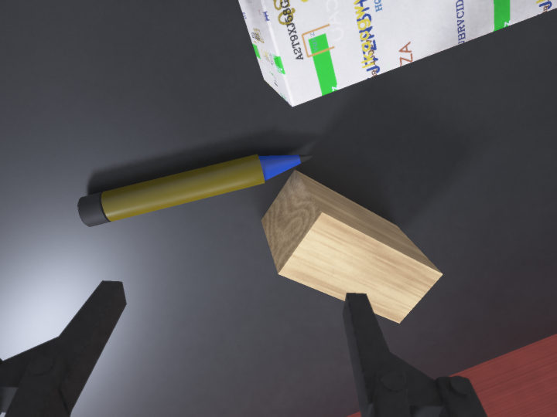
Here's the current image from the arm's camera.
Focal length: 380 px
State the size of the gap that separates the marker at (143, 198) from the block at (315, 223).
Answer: Around 0.005 m.
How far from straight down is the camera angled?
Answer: Around 29 degrees.
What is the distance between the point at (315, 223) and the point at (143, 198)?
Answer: Around 0.085 m.
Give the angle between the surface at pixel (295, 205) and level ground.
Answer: Around 90 degrees.
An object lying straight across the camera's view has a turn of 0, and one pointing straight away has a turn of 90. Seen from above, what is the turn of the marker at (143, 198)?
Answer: Around 11 degrees.
